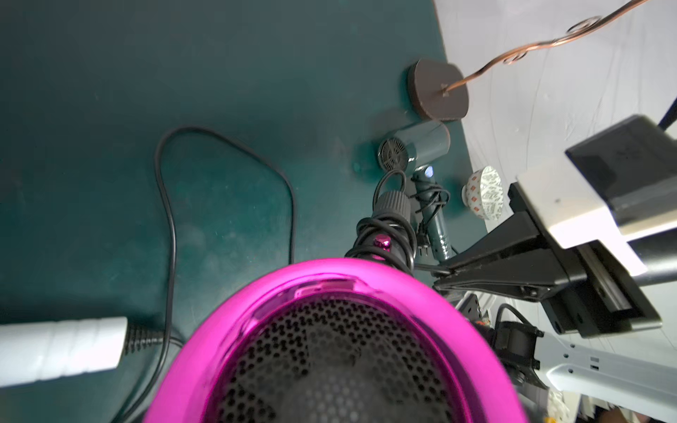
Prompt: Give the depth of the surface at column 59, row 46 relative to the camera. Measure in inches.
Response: Looks like 7.7 in.

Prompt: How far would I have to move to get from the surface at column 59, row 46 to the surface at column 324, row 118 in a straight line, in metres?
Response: Around 0.261 m, point to point.

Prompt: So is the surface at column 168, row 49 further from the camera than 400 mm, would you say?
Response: no

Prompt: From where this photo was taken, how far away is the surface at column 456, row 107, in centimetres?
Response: The camera is 54.0 cm from the surface at column 456, row 107.

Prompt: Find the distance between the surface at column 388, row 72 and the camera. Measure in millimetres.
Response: Its depth is about 438 mm.

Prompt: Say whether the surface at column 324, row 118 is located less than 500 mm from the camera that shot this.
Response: yes

